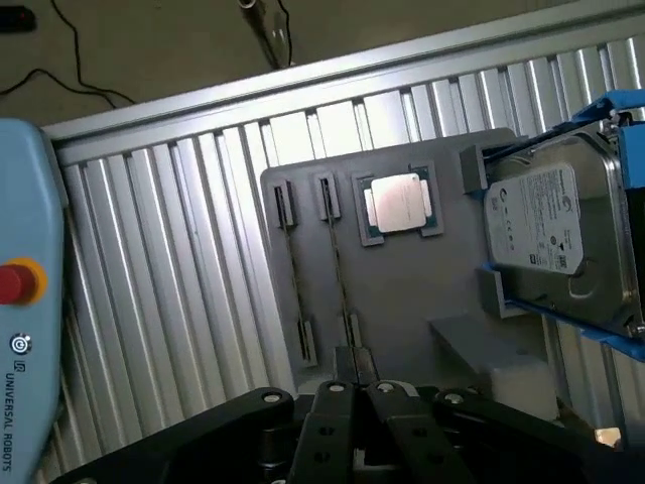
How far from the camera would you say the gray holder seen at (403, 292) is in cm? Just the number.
32.3
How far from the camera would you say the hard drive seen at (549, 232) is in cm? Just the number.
22.4
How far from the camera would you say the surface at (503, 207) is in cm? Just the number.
27.5
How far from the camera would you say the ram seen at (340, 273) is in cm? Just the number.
32.2
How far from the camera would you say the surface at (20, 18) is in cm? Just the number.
119.1
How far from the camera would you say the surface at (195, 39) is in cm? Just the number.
118.0
